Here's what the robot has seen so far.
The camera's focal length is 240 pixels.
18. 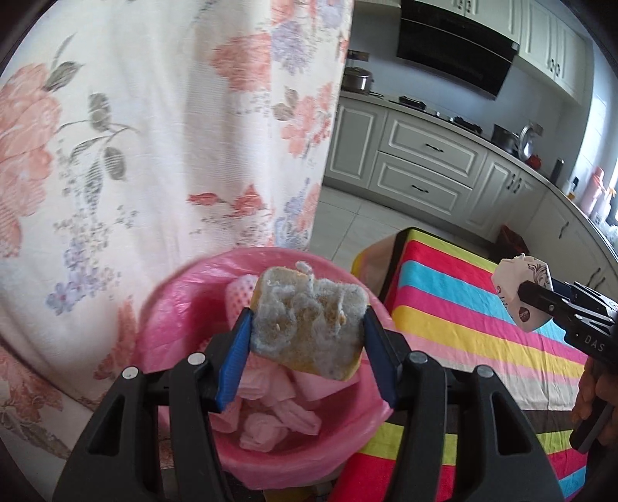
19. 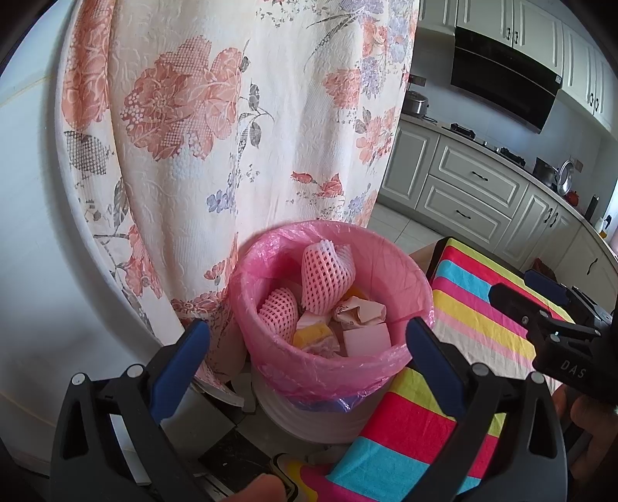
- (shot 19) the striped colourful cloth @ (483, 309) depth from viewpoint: 0.354 m
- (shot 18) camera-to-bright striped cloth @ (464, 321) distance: 0.314 m
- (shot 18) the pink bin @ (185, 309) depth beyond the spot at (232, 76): 0.075 m
